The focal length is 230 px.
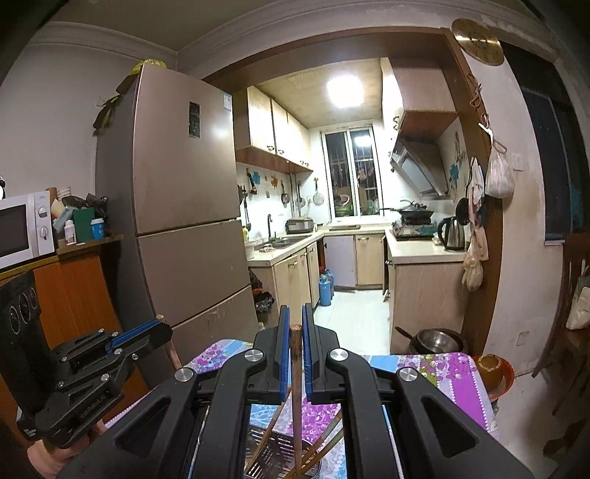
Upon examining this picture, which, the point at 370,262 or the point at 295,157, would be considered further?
the point at 370,262

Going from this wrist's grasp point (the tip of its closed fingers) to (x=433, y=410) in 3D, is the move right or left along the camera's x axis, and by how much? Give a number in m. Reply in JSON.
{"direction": "right", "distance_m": 0.043}

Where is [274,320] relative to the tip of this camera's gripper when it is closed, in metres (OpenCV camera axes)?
(-0.146, 0.478, 1.505)

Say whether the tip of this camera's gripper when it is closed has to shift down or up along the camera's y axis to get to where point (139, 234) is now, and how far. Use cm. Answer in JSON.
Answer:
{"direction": "up", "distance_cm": 9.0}

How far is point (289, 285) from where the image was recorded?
1796 millimetres

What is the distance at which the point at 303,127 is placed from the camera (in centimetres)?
282.9

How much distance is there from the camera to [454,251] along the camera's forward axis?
116.5cm

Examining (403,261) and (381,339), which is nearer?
(403,261)

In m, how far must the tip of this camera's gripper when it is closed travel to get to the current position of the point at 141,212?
0.727

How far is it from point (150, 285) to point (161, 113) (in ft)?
2.093

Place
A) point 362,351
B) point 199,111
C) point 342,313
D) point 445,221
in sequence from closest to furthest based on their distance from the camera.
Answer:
point 199,111
point 445,221
point 362,351
point 342,313

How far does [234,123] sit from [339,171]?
1923mm

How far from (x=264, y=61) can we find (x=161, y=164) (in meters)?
0.957

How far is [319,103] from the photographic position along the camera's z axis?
2.218m

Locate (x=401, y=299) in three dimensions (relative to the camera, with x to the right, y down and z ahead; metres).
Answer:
(0.664, 0.300, 1.272)

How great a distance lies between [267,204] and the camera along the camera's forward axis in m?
2.662

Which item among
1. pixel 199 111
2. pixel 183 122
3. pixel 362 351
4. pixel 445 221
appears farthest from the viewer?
pixel 362 351

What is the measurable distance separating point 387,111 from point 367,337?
2.131 meters

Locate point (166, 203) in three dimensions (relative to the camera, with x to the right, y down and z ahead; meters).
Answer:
(-0.457, -0.172, 0.712)

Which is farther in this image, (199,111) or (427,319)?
(427,319)

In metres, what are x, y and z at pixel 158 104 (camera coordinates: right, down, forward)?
(-0.513, -0.558, 0.613)

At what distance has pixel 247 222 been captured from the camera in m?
2.266

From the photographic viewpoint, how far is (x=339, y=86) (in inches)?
70.77

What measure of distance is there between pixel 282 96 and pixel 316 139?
3.992 ft

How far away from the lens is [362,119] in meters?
2.756

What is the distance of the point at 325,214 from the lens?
127.99 inches

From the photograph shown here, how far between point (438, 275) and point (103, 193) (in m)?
1.869
